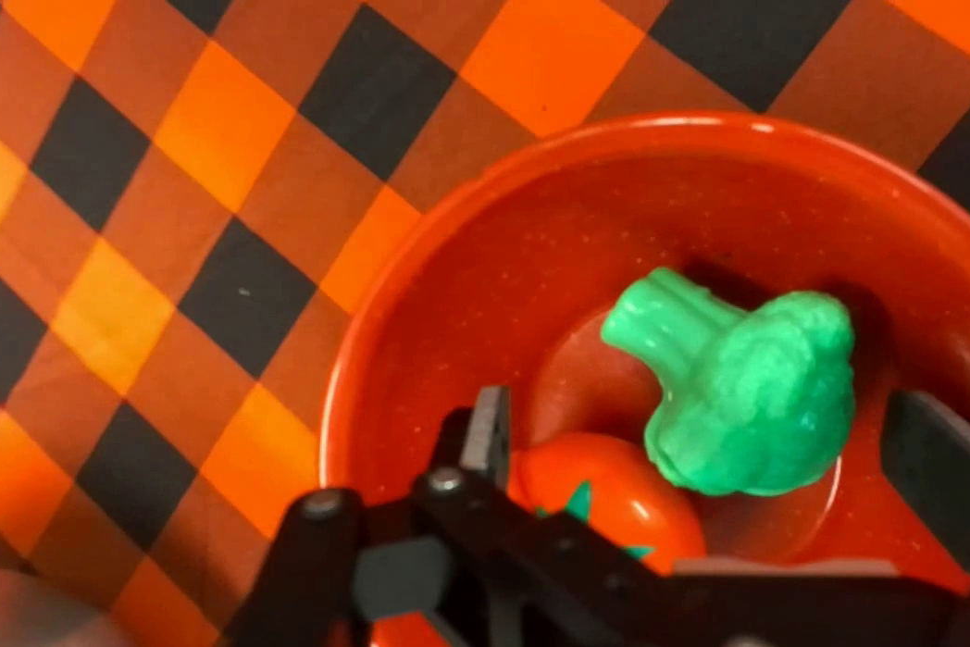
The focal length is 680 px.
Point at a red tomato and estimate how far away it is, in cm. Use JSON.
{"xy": [640, 510], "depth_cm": 16.2}
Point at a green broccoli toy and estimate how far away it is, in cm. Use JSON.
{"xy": [752, 419], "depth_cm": 14.8}
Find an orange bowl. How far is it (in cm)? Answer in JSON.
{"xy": [731, 197], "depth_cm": 15.5}
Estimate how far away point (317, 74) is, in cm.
21.7
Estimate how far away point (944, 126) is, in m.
0.175
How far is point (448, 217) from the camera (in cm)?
15.3
